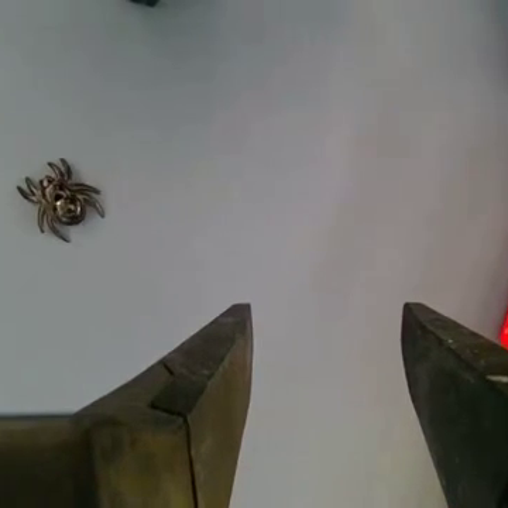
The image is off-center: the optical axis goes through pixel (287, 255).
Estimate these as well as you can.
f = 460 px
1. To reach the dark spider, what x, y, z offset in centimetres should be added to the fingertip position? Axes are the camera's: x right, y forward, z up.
(-10.3, 7.9, 4.0)
